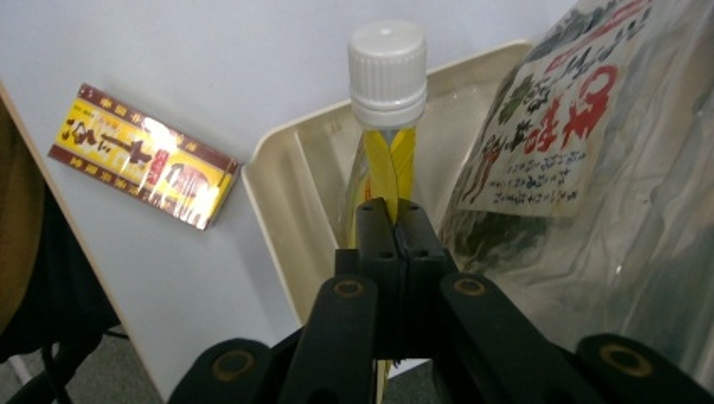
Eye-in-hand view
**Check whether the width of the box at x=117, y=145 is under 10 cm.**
Yes

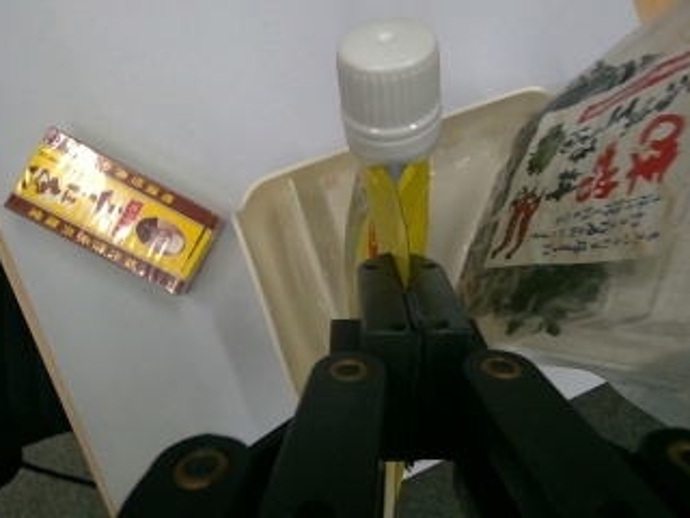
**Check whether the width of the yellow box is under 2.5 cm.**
No

